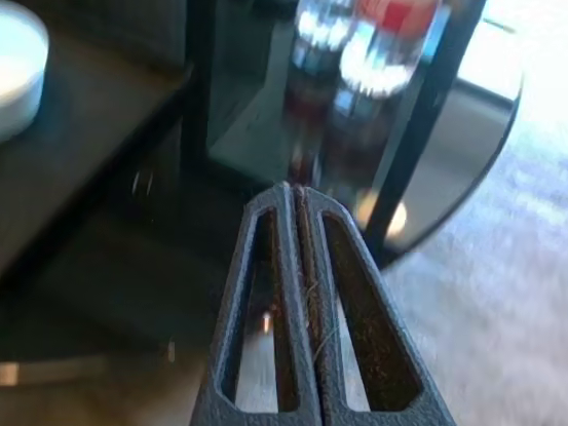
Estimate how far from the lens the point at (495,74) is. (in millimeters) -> The camera is 611 millimeters from the point at (495,74).
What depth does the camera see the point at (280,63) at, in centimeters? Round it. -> The camera is 59 centimeters from the point at (280,63).
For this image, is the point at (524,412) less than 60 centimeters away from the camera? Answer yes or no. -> No.
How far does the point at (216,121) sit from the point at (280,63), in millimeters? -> Just about 100 millimeters.
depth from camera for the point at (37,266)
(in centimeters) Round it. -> Approximately 41 centimeters.
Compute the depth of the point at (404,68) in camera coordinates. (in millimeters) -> Depth: 559 millimeters.
